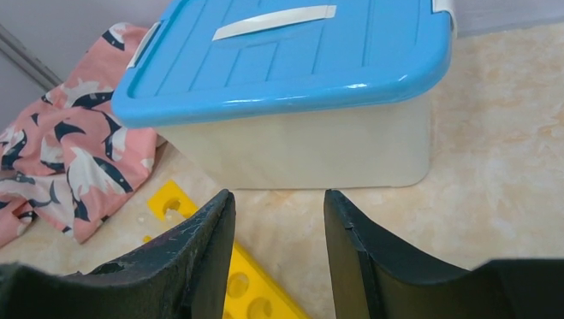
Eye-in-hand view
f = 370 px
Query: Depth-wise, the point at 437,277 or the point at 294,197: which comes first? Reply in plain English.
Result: The point at 437,277, by the look of it.
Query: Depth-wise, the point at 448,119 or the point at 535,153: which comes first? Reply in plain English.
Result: The point at 535,153, by the look of it.
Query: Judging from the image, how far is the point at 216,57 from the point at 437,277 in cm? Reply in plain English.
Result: Looks like 34.0 cm.
